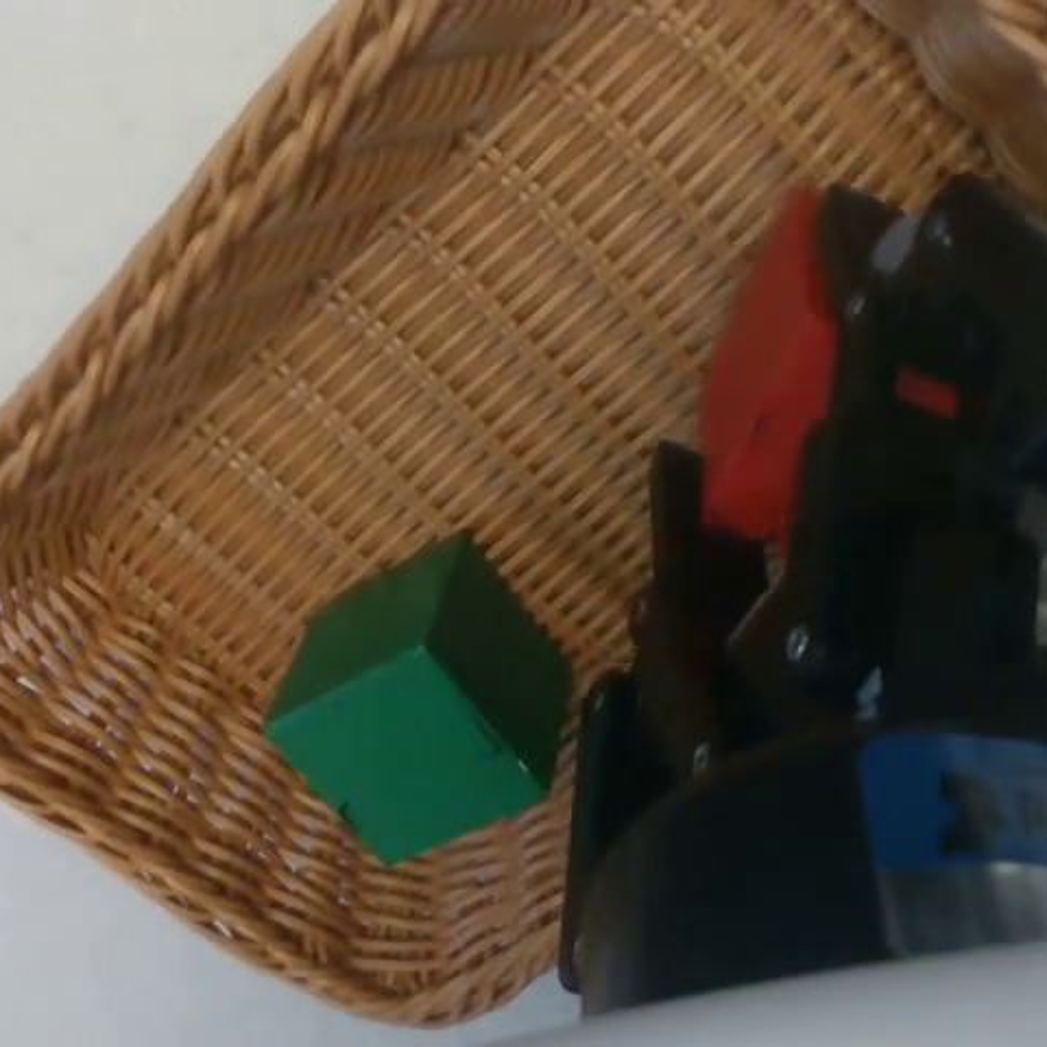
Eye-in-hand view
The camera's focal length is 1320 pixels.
Operator: Judging by the image, how wide do you think the green block is?
a: 6.8 cm b: 11.8 cm c: 20.6 cm d: 36.0 cm
Robot: a
Operator: How far is the green block @ (419, 699) away from the weave @ (158, 284)?
a: 45.9 cm b: 10.4 cm c: 21.9 cm d: 5.0 cm
Robot: b
